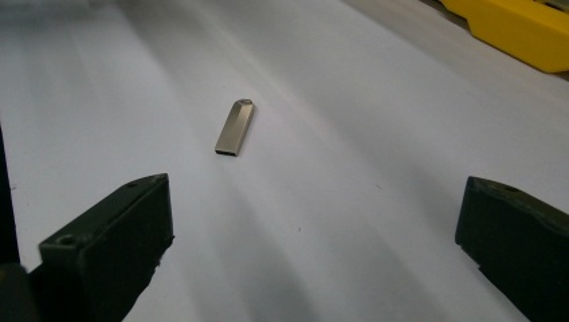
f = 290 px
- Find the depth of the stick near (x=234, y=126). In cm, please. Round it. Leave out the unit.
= 17
